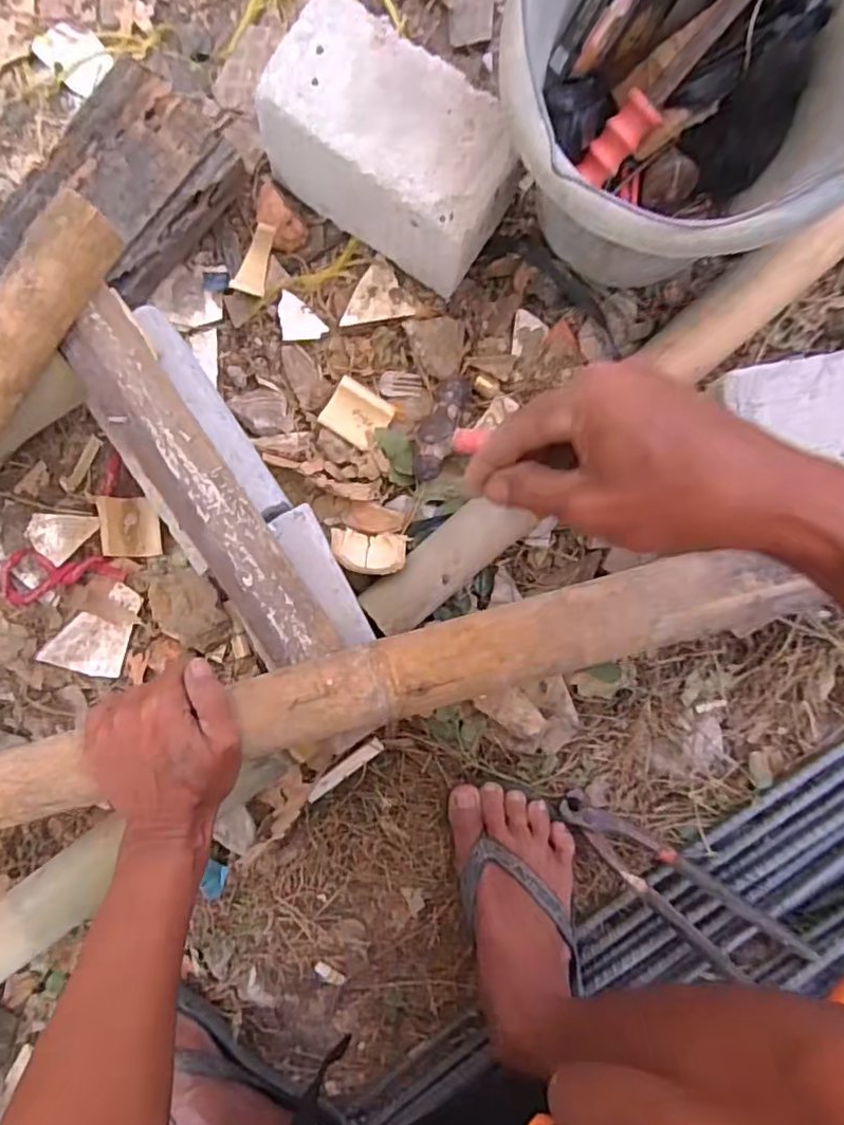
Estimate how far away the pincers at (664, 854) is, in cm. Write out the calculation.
Edge pixels: (570, 792), (819, 964)
True size: about 26.2 cm
Size in pixels = sqrt((819 - 570)^2 + (964 - 792)^2) = 303 px
Focal length: about 620 px
Distance from the camera = focal length * true size / size in pixels = 620 * 26.2 / 303 = 53.6 cm
